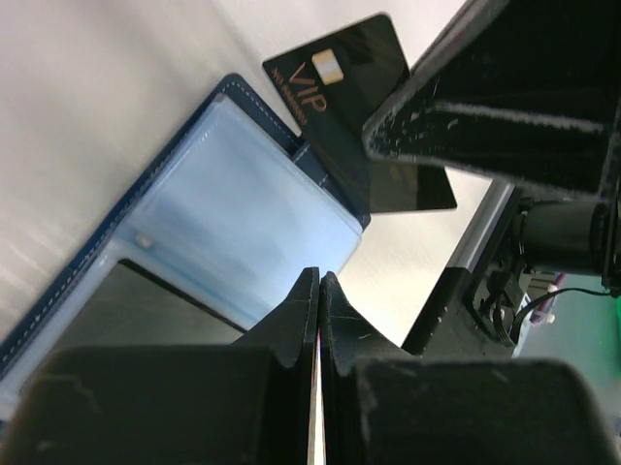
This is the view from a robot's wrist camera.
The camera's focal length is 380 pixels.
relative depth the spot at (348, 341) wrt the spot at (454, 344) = -20.8 centimetres
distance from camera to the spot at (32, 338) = 12.3 centimetres
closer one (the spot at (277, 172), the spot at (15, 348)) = the spot at (15, 348)
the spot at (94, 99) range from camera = 13.7 centimetres
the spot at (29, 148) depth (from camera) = 12.6 centimetres
